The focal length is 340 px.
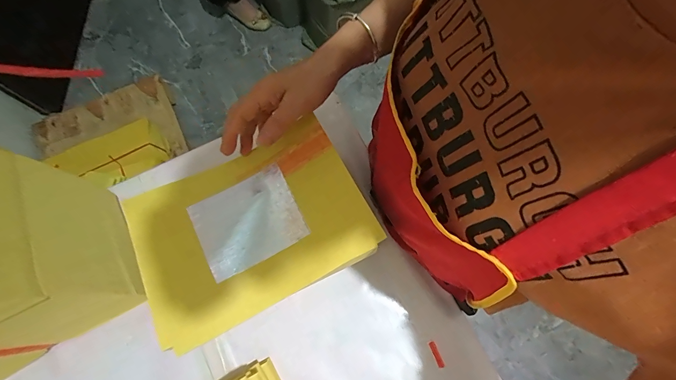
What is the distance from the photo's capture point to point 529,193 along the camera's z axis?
0.180 metres

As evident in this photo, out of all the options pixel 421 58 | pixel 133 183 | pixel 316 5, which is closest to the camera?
pixel 421 58

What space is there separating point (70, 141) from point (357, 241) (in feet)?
5.079

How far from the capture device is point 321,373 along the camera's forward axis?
0.442 meters

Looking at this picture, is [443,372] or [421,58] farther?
[443,372]

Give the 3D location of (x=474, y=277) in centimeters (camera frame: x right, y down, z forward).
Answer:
(10.0, 6.5, 24.8)

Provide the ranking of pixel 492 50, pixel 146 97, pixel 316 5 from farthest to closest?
1. pixel 316 5
2. pixel 146 97
3. pixel 492 50

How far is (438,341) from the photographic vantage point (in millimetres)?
436

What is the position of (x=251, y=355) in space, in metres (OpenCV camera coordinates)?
(-0.114, 0.217, 0.444)

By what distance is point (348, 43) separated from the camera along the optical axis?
33.8 cm

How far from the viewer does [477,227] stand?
8.33 inches

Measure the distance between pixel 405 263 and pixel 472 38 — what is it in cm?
33.1

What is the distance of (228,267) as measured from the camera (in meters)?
0.340

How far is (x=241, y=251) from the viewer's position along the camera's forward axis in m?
0.347

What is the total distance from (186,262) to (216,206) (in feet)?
0.209

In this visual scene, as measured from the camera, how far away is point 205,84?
5.221ft

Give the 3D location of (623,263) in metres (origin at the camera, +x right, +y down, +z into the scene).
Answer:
(0.136, 0.035, 0.160)

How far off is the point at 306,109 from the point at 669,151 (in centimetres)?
26.4

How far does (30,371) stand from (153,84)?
49.79 inches

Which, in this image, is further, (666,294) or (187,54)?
(187,54)

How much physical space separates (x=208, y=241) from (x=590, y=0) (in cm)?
34.3

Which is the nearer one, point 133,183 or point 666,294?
point 666,294

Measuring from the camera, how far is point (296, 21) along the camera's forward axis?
1692mm
